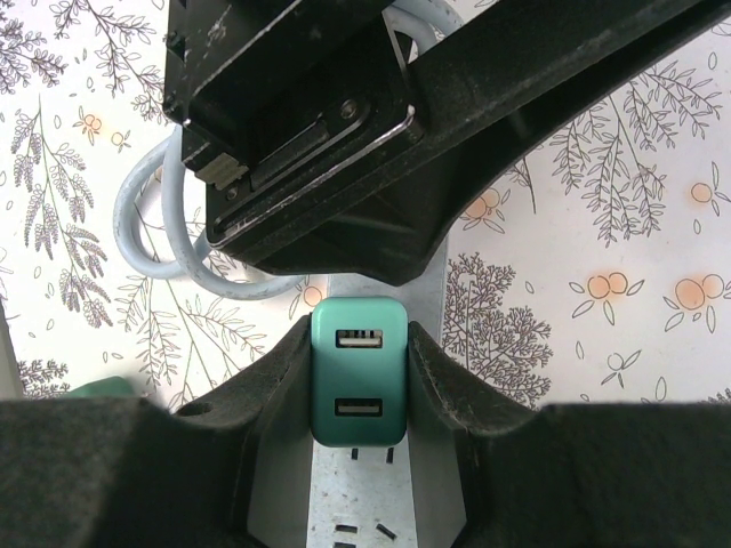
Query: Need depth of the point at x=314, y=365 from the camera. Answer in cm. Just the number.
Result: 11.9
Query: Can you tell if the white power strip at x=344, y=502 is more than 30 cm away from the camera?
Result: No.
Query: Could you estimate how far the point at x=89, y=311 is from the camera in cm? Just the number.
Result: 20.1
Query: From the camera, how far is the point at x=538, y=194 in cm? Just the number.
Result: 19.2
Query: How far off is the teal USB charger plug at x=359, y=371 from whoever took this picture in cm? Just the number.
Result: 11.8
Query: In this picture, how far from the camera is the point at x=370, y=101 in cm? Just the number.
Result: 7.7
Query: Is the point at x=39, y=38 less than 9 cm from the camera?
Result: No.
